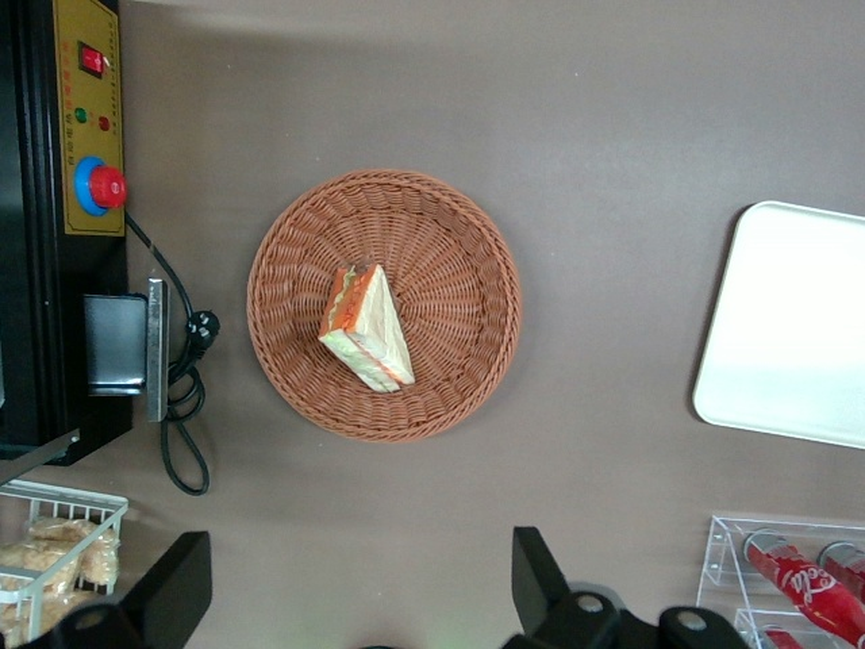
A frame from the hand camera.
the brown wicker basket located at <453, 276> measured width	289mm.
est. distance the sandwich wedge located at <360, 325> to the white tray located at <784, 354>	502mm.
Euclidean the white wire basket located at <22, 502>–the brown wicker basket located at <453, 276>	595mm.
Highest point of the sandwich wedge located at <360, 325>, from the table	130mm.
